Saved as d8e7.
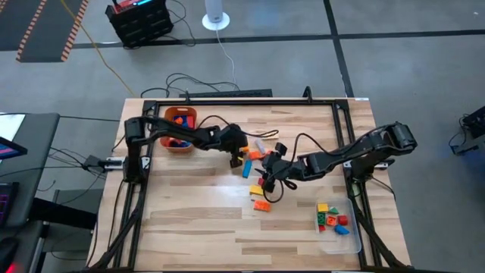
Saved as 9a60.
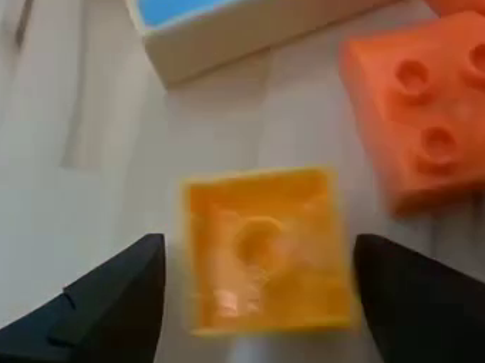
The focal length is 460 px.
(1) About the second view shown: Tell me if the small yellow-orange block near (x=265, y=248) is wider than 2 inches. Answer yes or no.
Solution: No.
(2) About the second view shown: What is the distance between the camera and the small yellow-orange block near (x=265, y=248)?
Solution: 3.6 inches.
